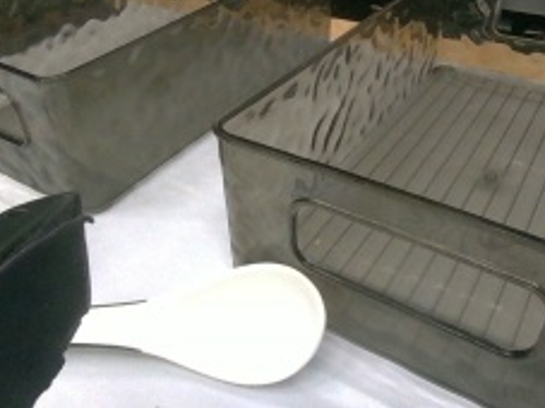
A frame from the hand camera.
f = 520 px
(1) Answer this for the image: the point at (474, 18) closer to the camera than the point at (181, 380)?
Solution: no
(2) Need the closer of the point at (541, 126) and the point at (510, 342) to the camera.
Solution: the point at (510, 342)
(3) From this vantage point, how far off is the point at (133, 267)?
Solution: 238 mm
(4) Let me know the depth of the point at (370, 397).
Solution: 183 mm
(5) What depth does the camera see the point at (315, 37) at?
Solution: 395 mm
